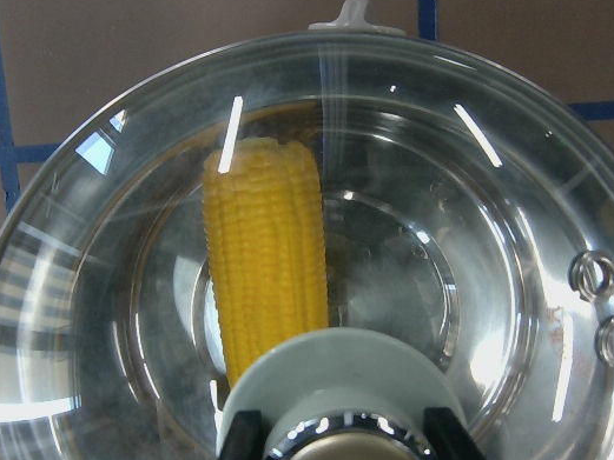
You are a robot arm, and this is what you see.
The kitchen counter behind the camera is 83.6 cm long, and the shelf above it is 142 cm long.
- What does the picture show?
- A piece of yellow corn is seen through a clear lid on a shiny metal pot.
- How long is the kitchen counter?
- 83.6 cm
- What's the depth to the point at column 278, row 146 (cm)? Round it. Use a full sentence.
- The point at column 278, row 146 is at a depth of 21 centimeters.
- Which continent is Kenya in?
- Africa
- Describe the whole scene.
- A shiny metal pot with a clear lid sits on a brown surface marked with blue lines. A piece of yellow corn lies inside, and dark gripper fingers are at the bottom edge by the lid's round knob. Bright reflections of lights show on the lid.
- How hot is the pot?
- I can't tell the pot's temperature from a photo.
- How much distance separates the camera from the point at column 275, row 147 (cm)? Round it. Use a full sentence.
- The distance between the camera and the point at column 275, row 147 comes out to 21 centimeters.
